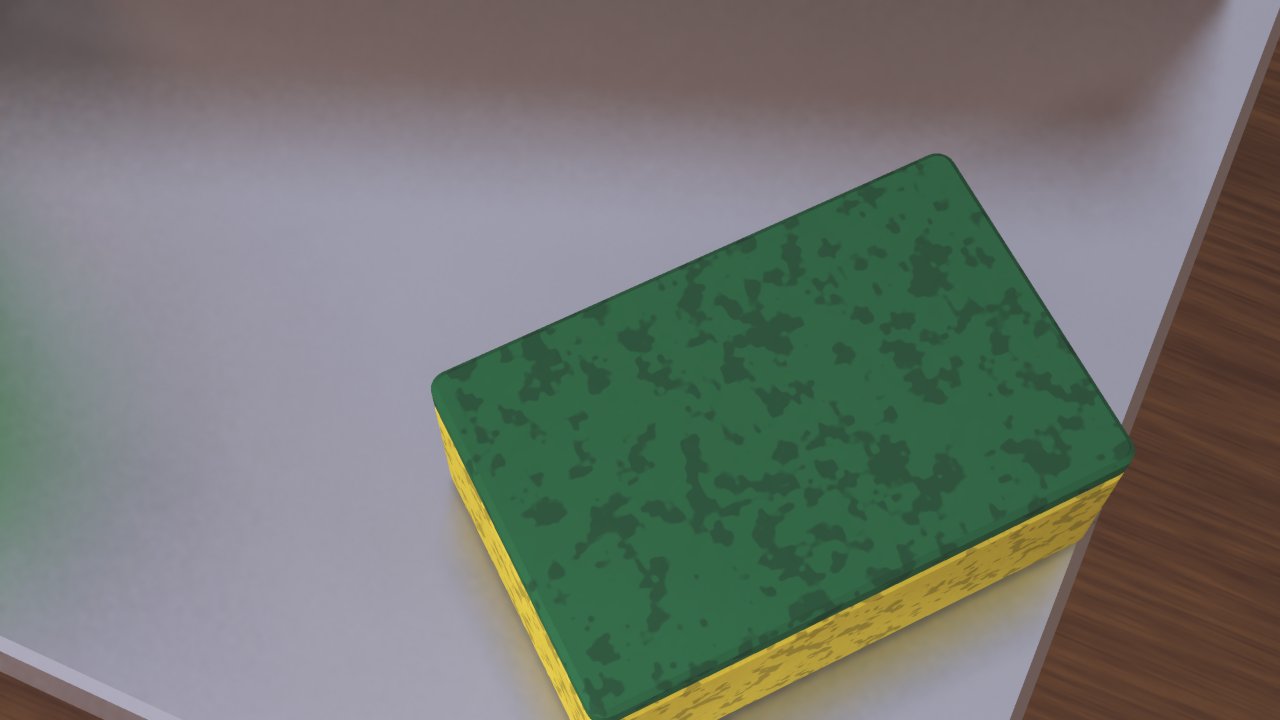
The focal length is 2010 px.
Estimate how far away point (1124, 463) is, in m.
0.297
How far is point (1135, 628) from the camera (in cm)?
114.9
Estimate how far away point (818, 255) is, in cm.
31.0
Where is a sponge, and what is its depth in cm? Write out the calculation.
Pixel: (778, 451)
Endpoints: (694, 260), (879, 638)
Apparent size = sqrt((879 - 694)^2 + (638 - 260)^2) = 421 px
Physical size: about 6.6 cm
Depth = focal length * physical size / apparent size = 2010 * 6.6 / 421 = 31.5 cm
